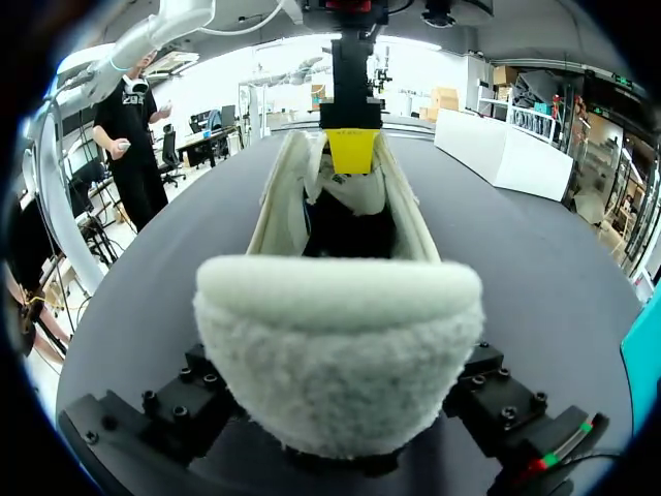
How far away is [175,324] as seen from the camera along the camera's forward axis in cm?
13.3

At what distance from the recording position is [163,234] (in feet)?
0.773

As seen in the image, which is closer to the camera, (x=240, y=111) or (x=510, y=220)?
(x=510, y=220)

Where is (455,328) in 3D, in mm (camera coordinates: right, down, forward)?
(28, 19, 48)

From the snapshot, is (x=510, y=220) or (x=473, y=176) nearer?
(x=510, y=220)

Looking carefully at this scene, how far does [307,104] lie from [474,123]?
410.2cm

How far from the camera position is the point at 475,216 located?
27.0cm

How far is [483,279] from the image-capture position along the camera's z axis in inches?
6.94

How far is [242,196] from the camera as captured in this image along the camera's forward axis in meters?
0.310

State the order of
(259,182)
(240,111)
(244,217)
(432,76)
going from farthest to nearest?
(432,76) → (240,111) → (259,182) → (244,217)

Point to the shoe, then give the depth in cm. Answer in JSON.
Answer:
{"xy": [340, 342], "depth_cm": 4.5}

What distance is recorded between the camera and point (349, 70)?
0.135m

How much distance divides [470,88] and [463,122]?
469.9cm

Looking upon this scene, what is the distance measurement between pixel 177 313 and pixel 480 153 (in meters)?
0.609

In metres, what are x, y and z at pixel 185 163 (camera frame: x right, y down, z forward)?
(-3.523, -1.986, 3.487)

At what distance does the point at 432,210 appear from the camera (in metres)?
0.277

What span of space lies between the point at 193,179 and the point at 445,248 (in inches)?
159.67

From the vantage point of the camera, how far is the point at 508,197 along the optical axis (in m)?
0.341
